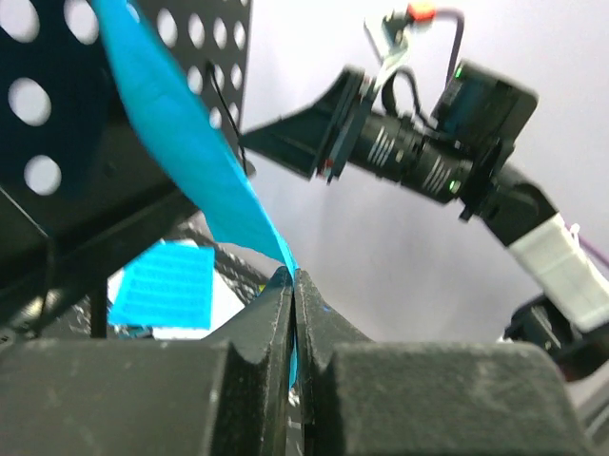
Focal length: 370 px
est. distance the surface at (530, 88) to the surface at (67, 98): 64 cm
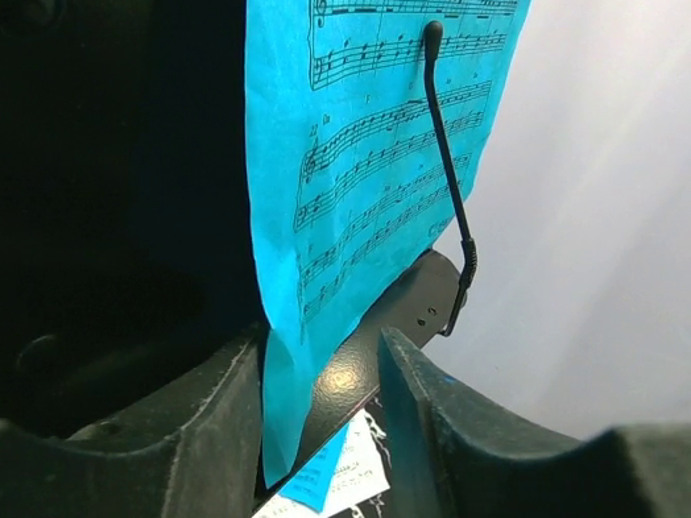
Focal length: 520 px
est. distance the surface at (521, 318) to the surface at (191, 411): 68 cm
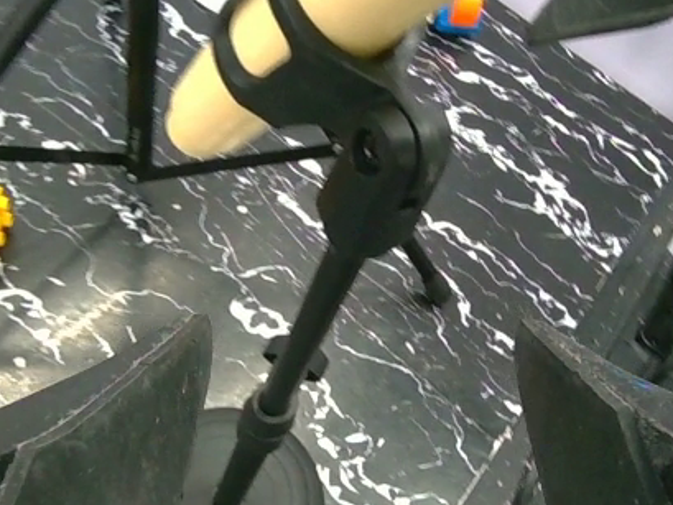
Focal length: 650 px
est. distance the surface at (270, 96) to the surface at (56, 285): 32 cm
